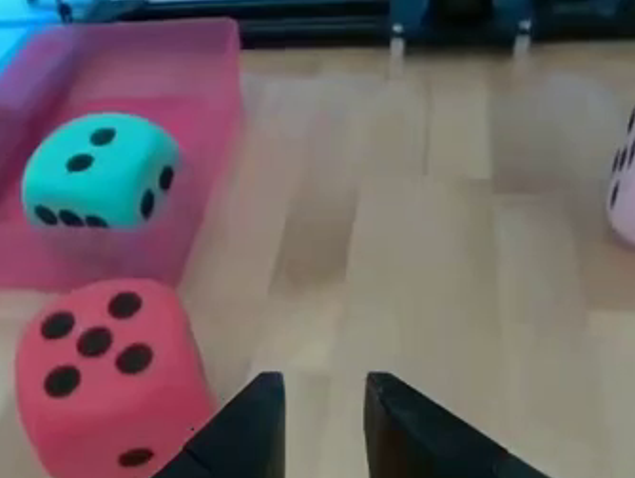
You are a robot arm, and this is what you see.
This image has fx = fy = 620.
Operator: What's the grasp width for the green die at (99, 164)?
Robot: roughly 9.0 centimeters
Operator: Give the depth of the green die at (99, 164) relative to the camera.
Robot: It's roughly 36.4 centimeters from the lens.
